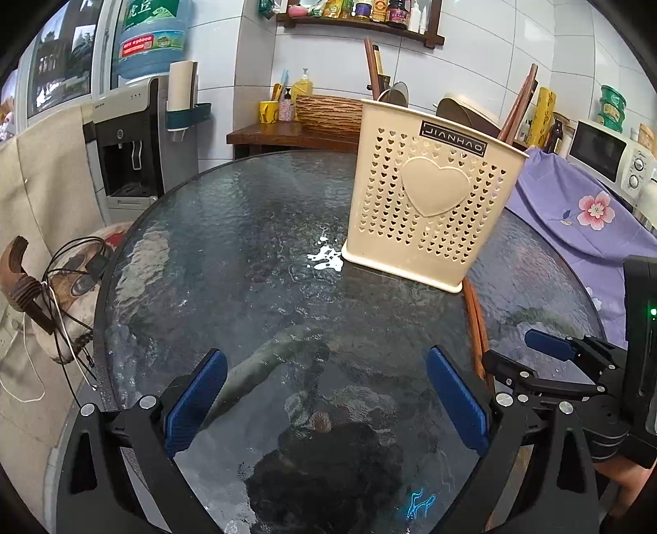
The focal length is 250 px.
For the surface at (x=513, y=113) versus the wooden counter at (x=287, y=133), closer to the camera is the surface at (x=513, y=113).
Relative to the camera, the surface at (x=190, y=136) sits at a depth of 737 mm.
The estimated depth of the cream perforated utensil holder at (x=430, y=206) from the camera is 190 mm.
The camera is separated from the surface at (x=450, y=108) by 789 mm.
From the look of it, the surface at (x=202, y=191) is 353 mm from the camera.
